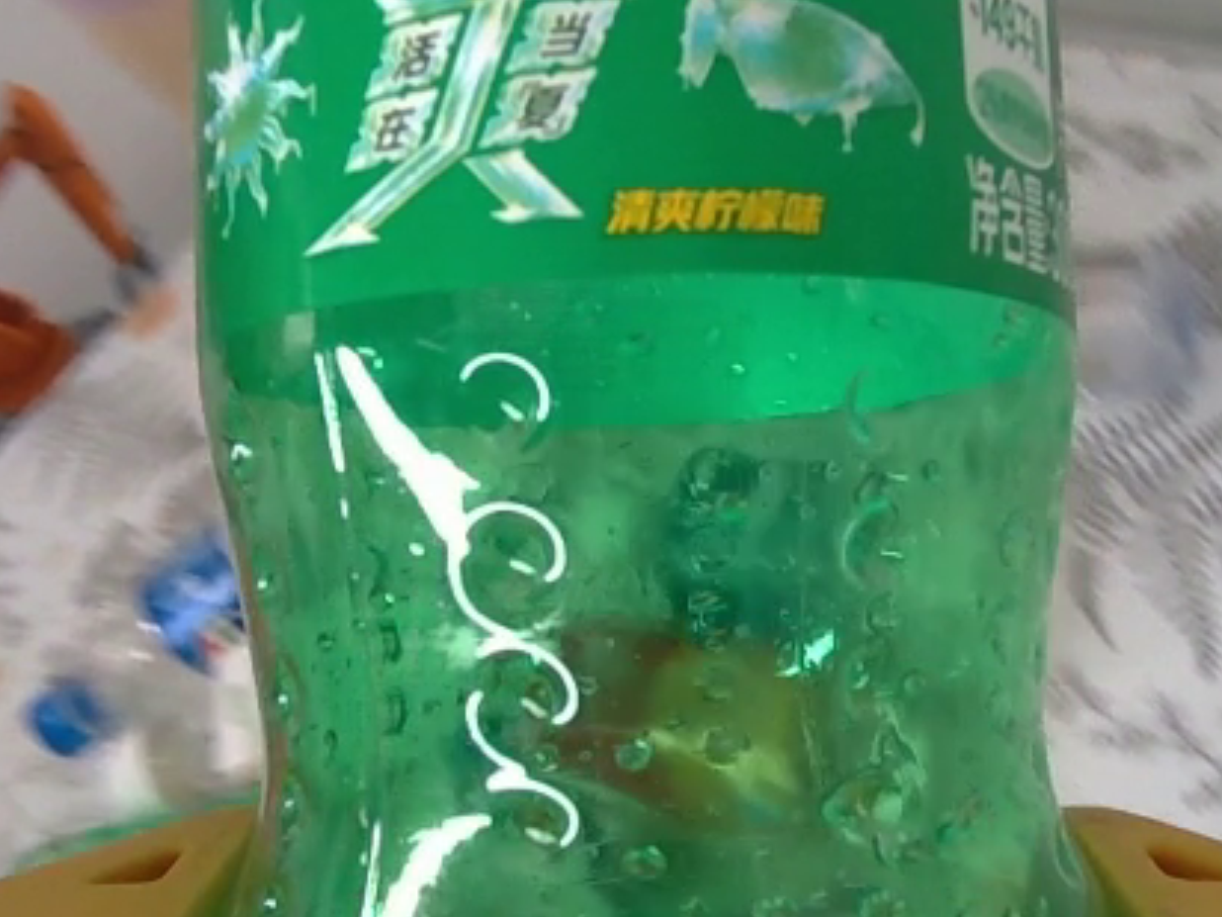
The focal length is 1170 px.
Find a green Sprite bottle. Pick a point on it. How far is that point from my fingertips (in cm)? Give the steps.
Where the fingertips would meet: pixel (665, 872), depth ≈ 9.4 cm
Green Sprite bottle: pixel (639, 292), depth ≈ 6.0 cm
Ahead = object depth - fingertip depth = 6.0 - 9.4 = -3.4 cm
Right of the fingertips ≈ -0.2 cm
Down from the fingertips ≈ -4.2 cm
Distance = √(ahead² + right² + down²) = √((-3.4)² + (-0.2)² + (-4.2)²) = 5.4 cm
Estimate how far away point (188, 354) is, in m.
0.647
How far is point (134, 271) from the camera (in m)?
0.771
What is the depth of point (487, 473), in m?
0.061
